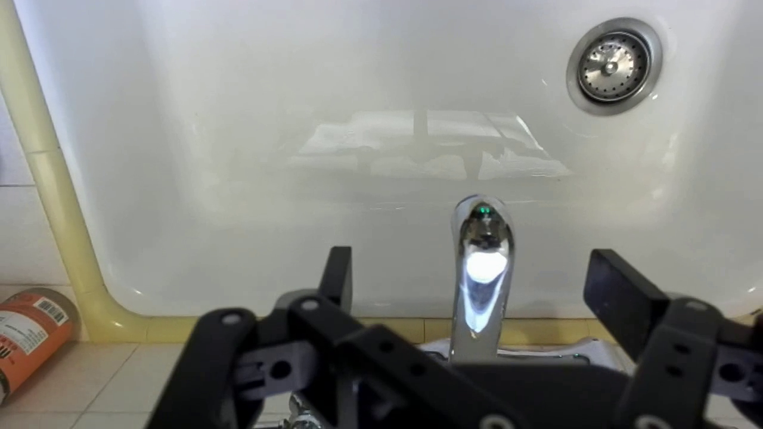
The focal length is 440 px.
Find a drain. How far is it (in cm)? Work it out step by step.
Position in the image: (616, 60)
Edge pixels: (568, 66), (660, 66)
Size in the image = 660 - 568 = 92 px
Actual size ≈ 11.1 cm
Depth = focal length × actual size / size in the image = 440 × 11.1 / 92 = 53.1 cm
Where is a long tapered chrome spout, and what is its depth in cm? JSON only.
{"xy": [486, 304], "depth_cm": 29.8}
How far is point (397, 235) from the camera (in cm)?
58.5
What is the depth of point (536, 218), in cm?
59.9
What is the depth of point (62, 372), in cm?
44.9
